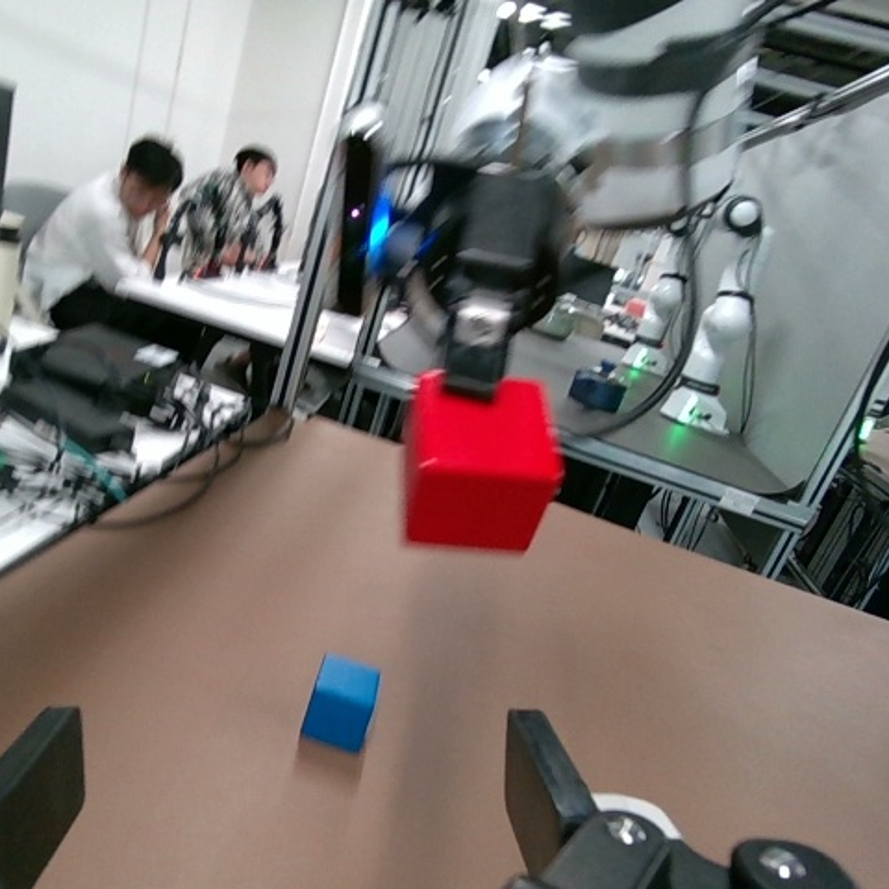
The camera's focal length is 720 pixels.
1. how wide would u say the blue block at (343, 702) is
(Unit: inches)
1.9 inches
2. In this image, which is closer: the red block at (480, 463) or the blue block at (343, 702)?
the red block
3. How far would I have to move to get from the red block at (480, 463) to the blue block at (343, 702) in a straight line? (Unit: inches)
11.6 inches
